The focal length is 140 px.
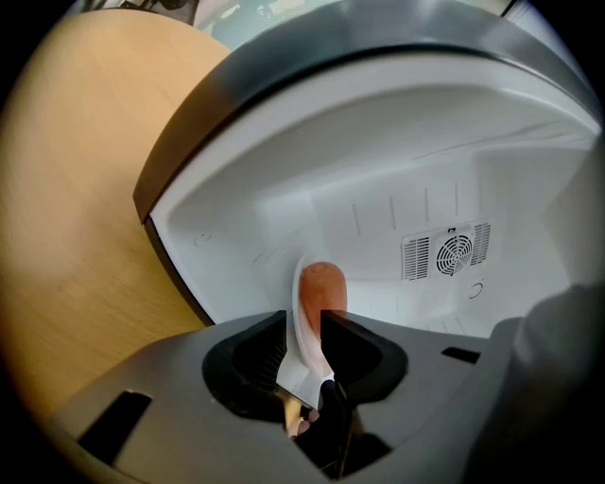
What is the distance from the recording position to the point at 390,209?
203 millimetres

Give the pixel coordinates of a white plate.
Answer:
[299,319]

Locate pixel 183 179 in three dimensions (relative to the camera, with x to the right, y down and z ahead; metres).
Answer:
(-0.039, -0.020, 0.036)

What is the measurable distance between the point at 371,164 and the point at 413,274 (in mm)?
216

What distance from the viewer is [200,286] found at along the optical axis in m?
0.067

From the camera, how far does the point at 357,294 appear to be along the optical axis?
286 mm

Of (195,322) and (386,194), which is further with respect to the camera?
(386,194)

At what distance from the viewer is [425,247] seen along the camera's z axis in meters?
0.207

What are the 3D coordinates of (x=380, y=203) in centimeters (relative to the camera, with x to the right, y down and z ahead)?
(12.1, -5.9, 20.5)

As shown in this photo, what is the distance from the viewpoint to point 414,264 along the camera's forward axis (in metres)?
0.226

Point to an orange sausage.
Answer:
(321, 287)

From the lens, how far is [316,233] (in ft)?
0.763

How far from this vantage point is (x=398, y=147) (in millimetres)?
157

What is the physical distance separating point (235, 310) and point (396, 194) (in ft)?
0.809

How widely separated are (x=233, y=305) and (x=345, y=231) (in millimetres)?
204

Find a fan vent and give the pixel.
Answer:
(455, 252)

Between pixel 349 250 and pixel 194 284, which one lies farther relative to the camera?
pixel 349 250

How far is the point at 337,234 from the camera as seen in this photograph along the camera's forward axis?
0.245m

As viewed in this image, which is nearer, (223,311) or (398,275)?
(223,311)

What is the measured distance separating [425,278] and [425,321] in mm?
131
